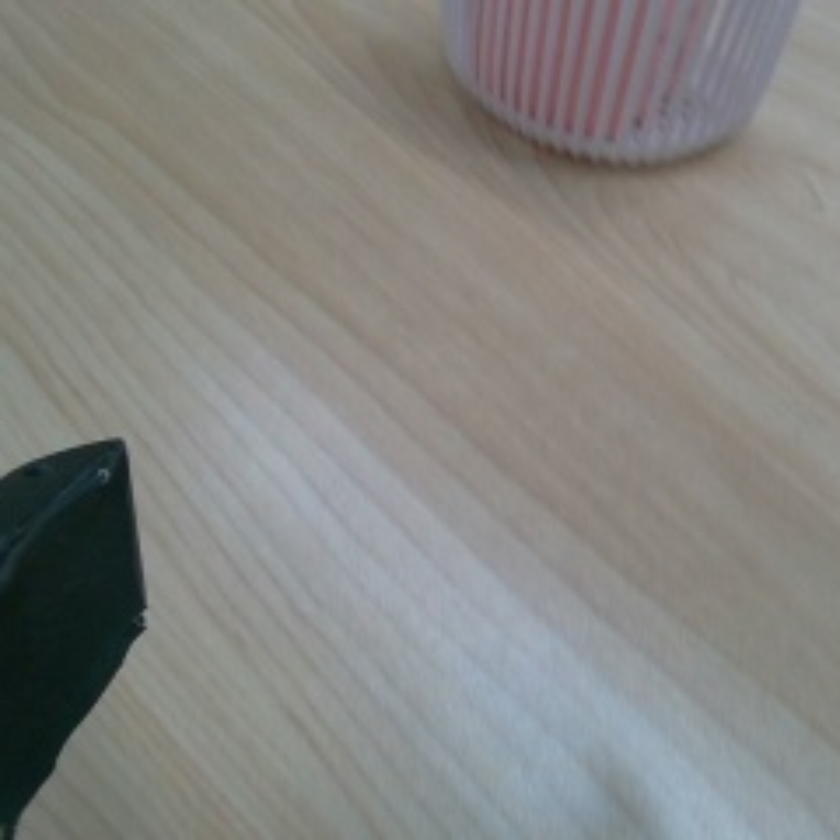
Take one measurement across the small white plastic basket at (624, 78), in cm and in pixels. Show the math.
Real span ≈ 10.1 cm
Edge pixels: (463, 82), (768, 82)
Span in pixels = 768 - 463 = 305 px
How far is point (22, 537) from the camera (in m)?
0.066
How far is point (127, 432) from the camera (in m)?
0.198
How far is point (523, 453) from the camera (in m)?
0.196
